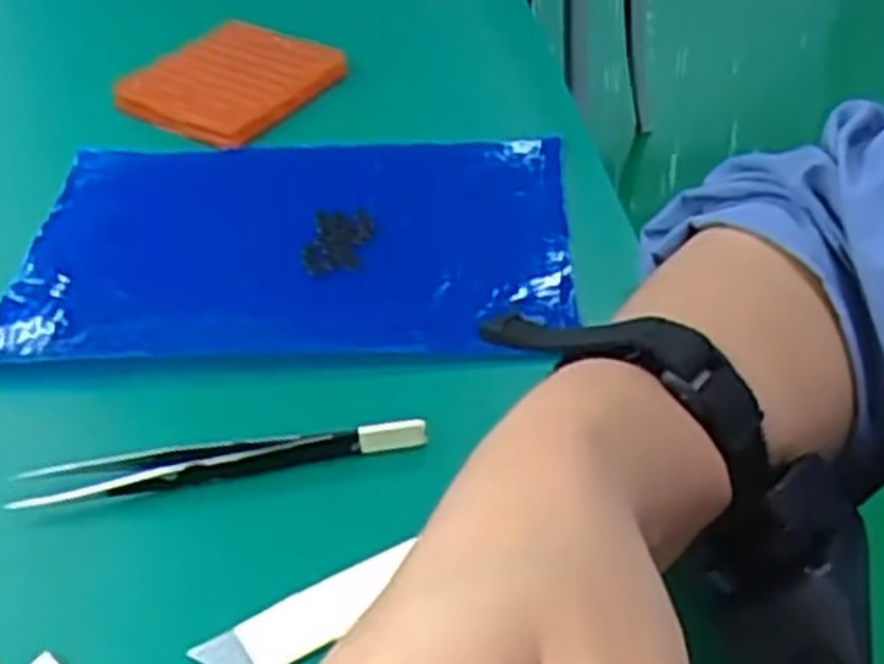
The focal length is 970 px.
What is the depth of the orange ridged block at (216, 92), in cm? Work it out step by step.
Edges: (113, 94), (346, 60)
Actual size across the line of sight ~ 12.3 cm
Size in pixels = sqrt((346 - 113)**2 + (94 - 60)**2) = 235 px
Distance from the camera = focal length * actual size / size in pixels = 970 * 12.3 / 235 = 50.8 cm
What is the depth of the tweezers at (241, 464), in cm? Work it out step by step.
Edges: (9, 501), (429, 435)
Actual size across the line of sight ~ 13.7 cm
Size in pixels = sqrt((429 - 9)**2 + (501 - 435)**2) = 425 px
Distance from the camera = focal length * actual size / size in pixels = 970 * 13.7 / 425 = 31.3 cm
